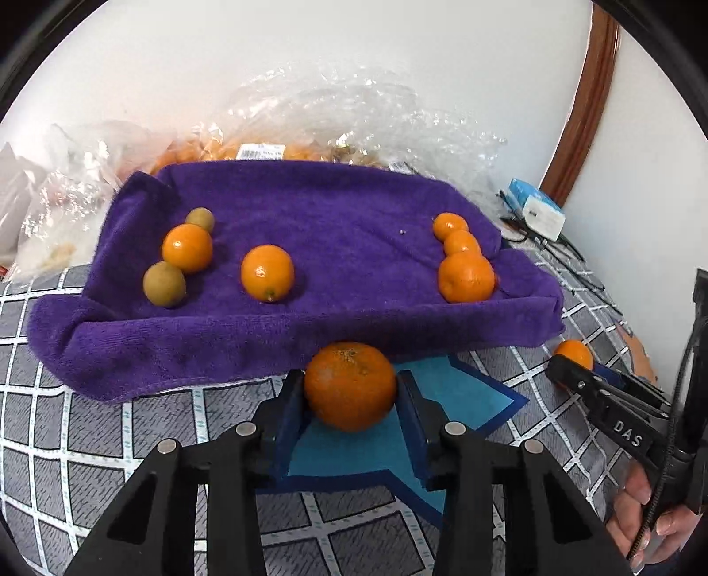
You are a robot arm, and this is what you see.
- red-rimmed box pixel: red-rimmed box not visible
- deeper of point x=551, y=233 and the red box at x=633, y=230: no red box visible
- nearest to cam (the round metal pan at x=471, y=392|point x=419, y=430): not in frame
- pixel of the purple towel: x=310, y=213
